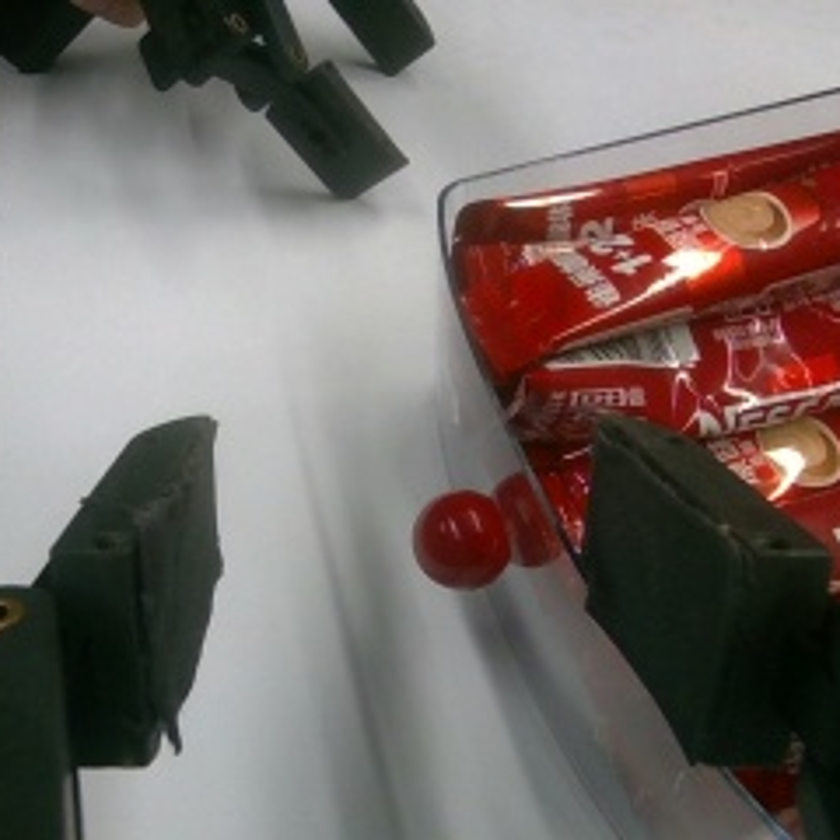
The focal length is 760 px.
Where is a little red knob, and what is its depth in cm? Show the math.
Position in the image: (463, 551)
Edges: (414, 539), (509, 539)
Size in pixels = 509 - 414 = 95 px
True size ≈ 1.6 cm
Distance from the camera = focal length × true size / size in pixels = 760 × 1.6 / 95 = 12.8 cm
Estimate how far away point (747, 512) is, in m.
0.073
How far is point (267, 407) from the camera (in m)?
0.188
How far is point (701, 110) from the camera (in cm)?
30.6
